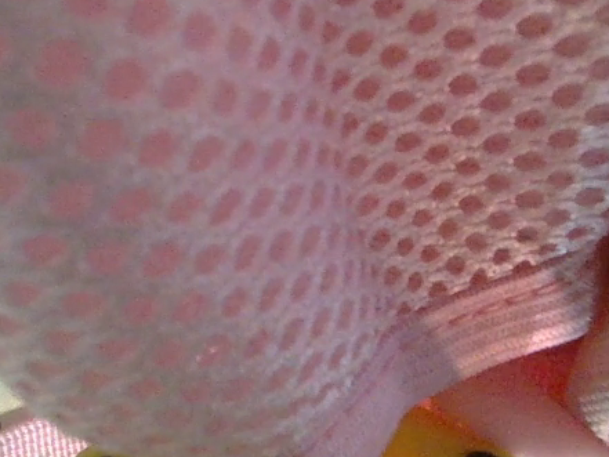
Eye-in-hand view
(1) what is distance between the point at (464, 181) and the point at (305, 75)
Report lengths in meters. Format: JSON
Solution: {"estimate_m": 0.025}
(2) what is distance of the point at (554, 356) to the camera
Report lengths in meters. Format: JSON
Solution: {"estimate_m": 0.080}
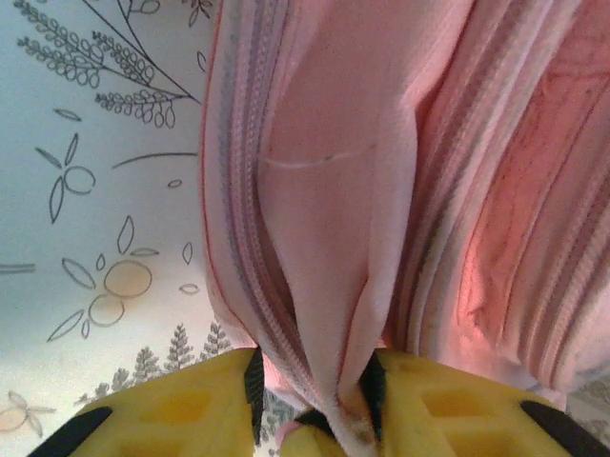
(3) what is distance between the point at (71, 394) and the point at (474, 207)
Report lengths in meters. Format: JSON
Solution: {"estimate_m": 0.115}
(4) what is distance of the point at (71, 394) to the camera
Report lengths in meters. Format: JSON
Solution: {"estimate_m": 0.102}
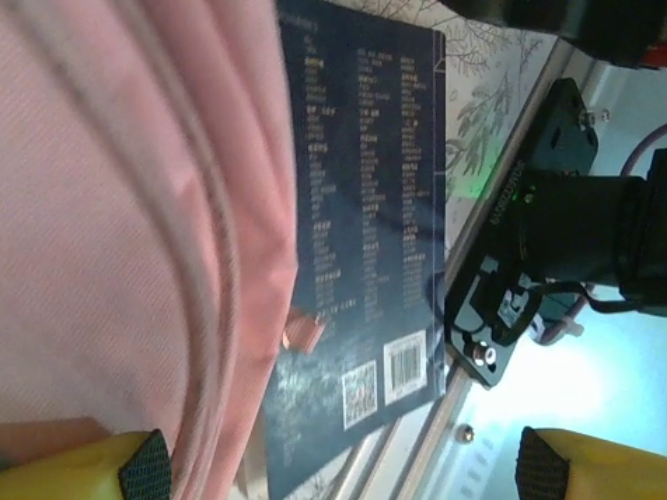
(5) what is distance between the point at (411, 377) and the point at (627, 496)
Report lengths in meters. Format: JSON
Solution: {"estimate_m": 0.204}
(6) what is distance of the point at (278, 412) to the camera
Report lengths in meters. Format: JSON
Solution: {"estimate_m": 0.196}
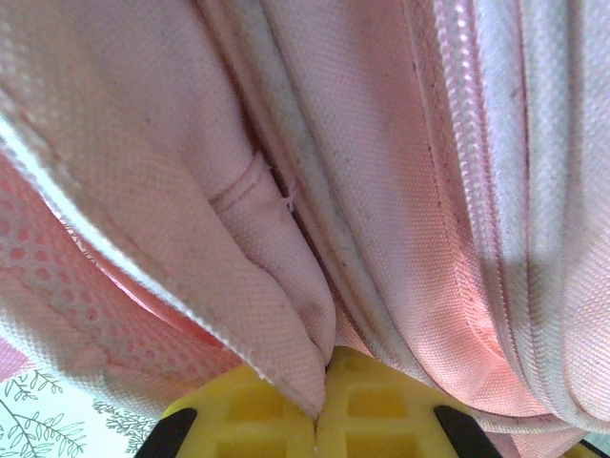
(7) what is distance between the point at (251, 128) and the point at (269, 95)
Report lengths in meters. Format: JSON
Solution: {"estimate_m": 0.008}
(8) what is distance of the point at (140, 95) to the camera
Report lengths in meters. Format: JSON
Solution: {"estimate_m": 0.055}
